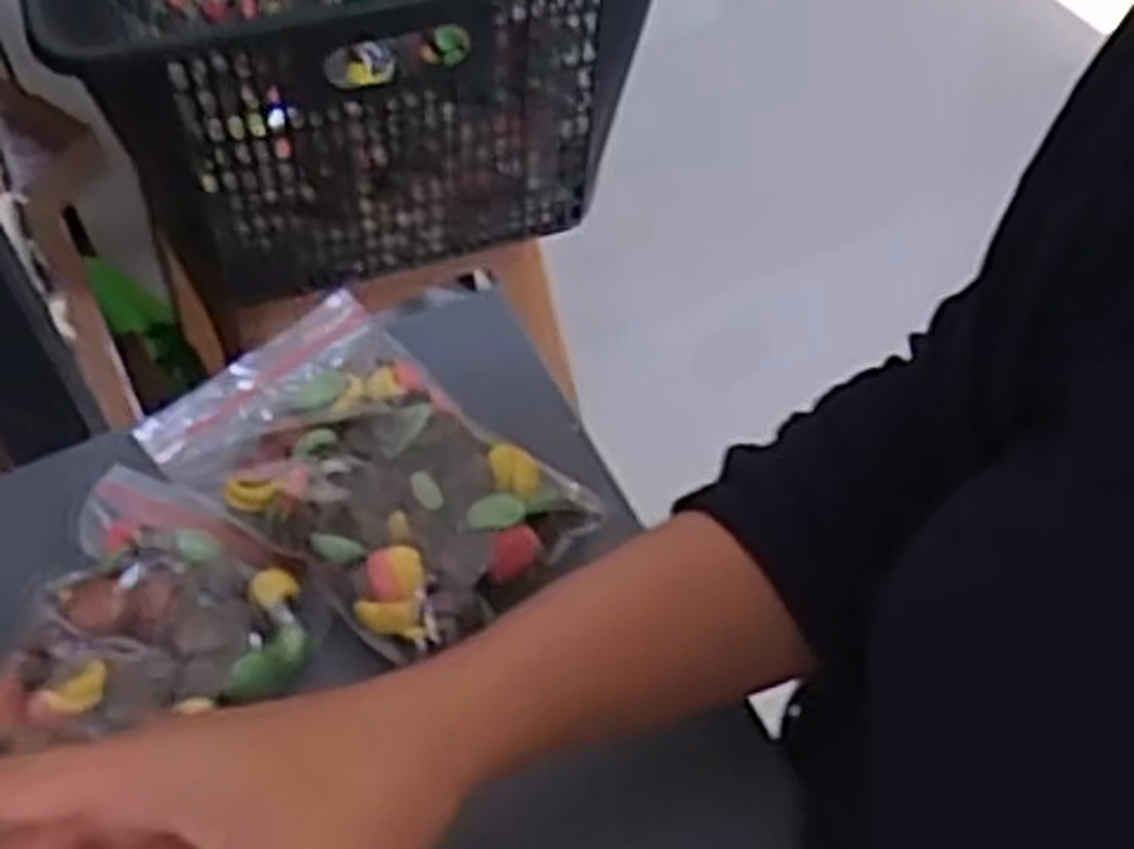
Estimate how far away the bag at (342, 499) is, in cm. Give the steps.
Endpoints: (232, 363), (513, 603)
Physical size ≈ 13.0 cm
Size in pixels = sqrt((513 - 232)^2 + (603 - 363)^2) = 370 px
Focal length ≈ 1330 px
Distance from the camera = focal length * physical size / size in pixels = 1330 * 13.0 / 370 = 46.7 cm
